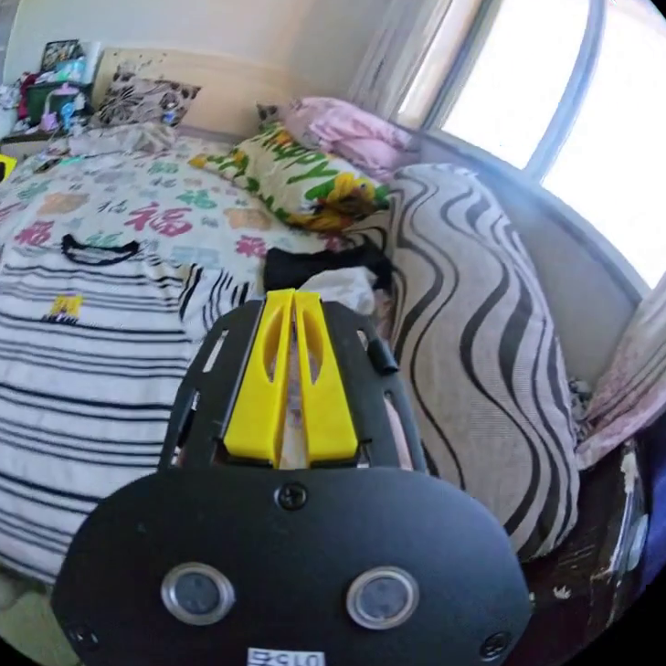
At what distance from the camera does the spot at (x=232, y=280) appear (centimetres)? ~61 centimetres
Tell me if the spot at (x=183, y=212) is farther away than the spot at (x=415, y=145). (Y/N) N
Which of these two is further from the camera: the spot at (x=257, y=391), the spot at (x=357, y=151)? the spot at (x=357, y=151)
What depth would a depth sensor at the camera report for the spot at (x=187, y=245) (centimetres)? ~62 centimetres
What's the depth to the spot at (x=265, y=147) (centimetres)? ~103 centimetres
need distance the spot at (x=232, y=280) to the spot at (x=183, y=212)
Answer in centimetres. ~39 centimetres
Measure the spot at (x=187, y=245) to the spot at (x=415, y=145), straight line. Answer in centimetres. ~115 centimetres
